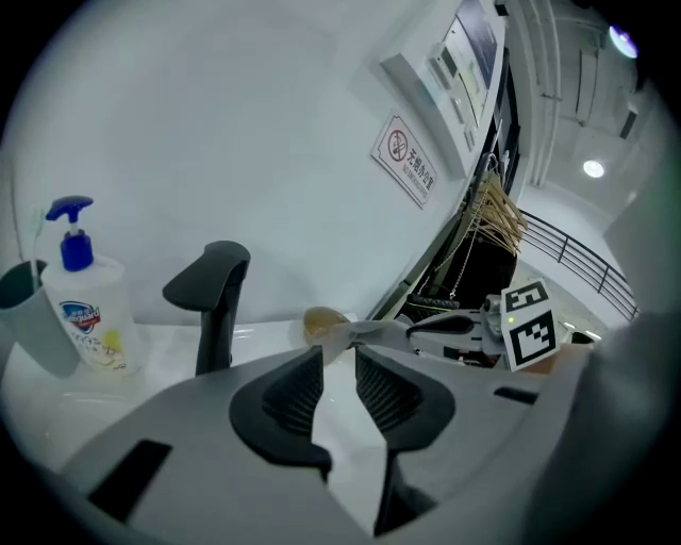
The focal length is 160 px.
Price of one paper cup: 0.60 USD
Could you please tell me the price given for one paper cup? The price given for one paper cup is 0.60 USD.
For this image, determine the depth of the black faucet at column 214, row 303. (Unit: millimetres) roughly 72 millimeters
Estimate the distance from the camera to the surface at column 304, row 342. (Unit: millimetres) roughly 296 millimeters
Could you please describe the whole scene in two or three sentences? This is a wide-angle view over a white washbasin with a black faucet, with a blue-topped pump bottle and a grey cup holding a toothbrush on the left. A no-smoking sign is on the white wall, and wooden hangers, dark items and a railing can be seen on the right.
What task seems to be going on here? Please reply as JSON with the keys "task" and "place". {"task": "handling an object with grippers, exact goal unclear", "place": "washbasin"}
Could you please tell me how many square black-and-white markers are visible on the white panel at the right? Two markers.
